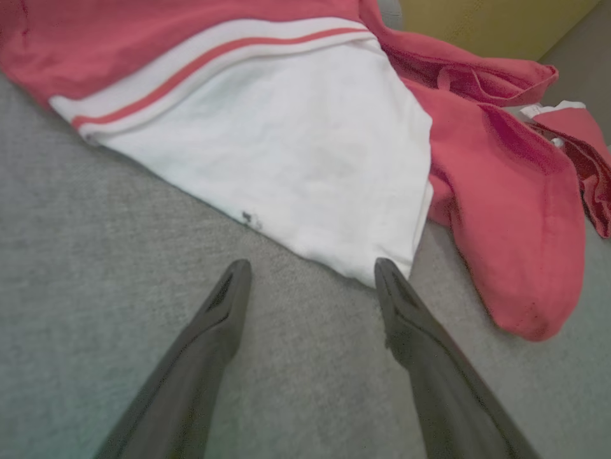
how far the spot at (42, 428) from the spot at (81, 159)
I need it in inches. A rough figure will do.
3 in
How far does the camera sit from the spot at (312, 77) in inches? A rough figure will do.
6 in
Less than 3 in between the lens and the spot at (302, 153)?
No
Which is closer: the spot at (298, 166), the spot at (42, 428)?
The spot at (42, 428)
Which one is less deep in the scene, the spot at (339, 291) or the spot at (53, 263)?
The spot at (53, 263)
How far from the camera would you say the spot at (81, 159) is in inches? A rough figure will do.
4 in
